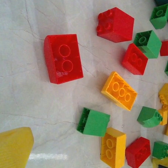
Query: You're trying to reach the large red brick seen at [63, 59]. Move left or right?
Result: left
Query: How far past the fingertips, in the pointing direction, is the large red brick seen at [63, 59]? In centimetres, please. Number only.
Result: 7.5
